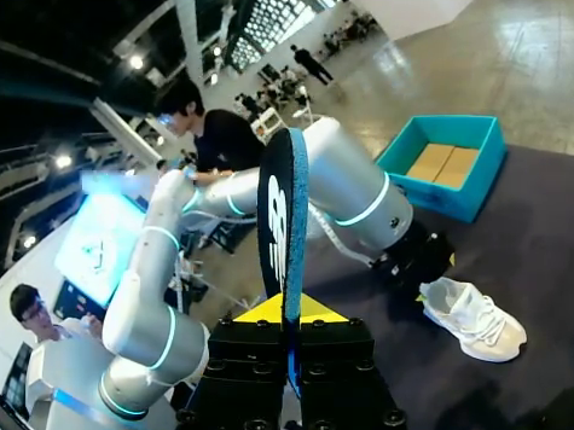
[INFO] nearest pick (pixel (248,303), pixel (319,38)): Pixel (248,303).
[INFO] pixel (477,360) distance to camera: 1.2ft.
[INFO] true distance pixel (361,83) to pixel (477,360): 16.4ft.
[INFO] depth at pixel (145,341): 1.0ft.
